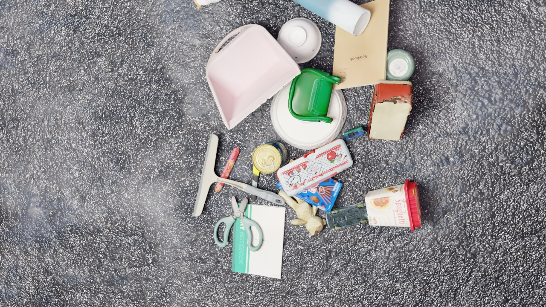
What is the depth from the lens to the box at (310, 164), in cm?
102.0
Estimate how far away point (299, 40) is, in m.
0.980
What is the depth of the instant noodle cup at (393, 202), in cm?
100.0
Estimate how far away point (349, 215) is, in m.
1.038
